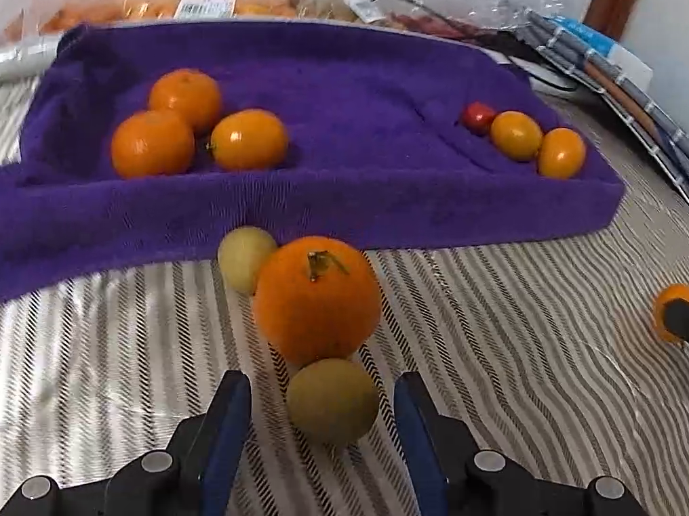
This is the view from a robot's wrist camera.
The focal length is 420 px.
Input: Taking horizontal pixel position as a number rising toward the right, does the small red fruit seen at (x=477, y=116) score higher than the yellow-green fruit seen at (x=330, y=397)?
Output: yes
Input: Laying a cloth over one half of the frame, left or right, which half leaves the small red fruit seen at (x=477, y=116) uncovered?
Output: left
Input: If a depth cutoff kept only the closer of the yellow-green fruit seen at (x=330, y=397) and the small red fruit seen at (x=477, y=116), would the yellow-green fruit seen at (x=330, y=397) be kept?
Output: yes
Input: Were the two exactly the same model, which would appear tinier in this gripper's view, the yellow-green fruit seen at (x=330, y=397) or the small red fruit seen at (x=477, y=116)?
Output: the small red fruit
